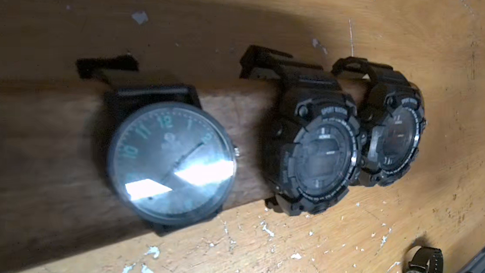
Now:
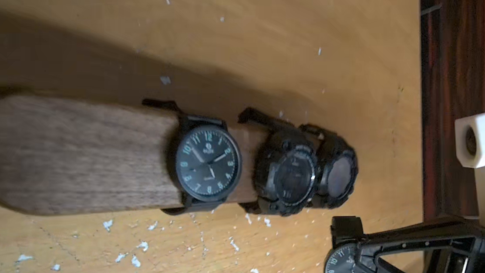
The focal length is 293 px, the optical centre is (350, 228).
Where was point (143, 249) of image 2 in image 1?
[154, 255]
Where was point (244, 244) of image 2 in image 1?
[280, 228]
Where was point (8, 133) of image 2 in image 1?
out of view
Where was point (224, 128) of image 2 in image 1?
[192, 101]
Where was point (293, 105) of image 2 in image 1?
[332, 25]
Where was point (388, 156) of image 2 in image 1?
[464, 79]
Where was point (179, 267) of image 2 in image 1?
[202, 269]
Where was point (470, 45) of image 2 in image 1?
out of view
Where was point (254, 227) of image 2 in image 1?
hidden
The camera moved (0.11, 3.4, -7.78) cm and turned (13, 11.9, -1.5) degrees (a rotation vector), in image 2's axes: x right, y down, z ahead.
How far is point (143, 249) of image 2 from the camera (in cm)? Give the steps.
Match in image 1: (154, 255)
Lens distortion: small
Corrected for the turn = (154, 255) rotated by (-13, -11.9, 1.5) degrees = (33, 330)
Shift in x = 33 − 143 = -110 px
Pixels from centre = 33 − 350 = -317 px
Depth = (focal length × move right − pixels from centre × move ahead) ÷ shift = (293 × 0.11 − (-317) × (-7.78)) ÷ (-110) = (32.23 − 2466.26) ÷ (-110) = -2434.03 ÷ (-110) = 22.1 cm
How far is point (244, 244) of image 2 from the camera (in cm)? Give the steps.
Match in image 1: (280, 228)
Lens distortion: small
Corrected for the turn = (280, 228) rotated by (-13, -11.9, 1.5) degrees = (207, 296)
Shift in y = 296 − 244 = 52 px
Pixels from centre = 296 − 228 = 68 px
Depth = (focal length × move down − pixels from centre × move ahead) ÷ shift = (293 × 3.4 − 68 × (-7.78)) ÷ 52 = (996.2 − (-529.04)) ÷ 52 = 1525.24 ÷ 52 = 29.3 cm
